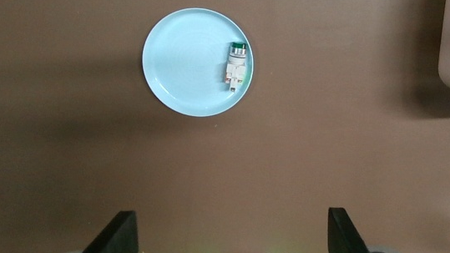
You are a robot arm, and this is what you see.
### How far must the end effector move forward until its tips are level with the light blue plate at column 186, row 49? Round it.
I'd say 39 centimetres.

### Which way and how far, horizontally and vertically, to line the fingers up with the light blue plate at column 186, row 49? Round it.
Jog 11 centimetres to the left and 10 centimetres up.

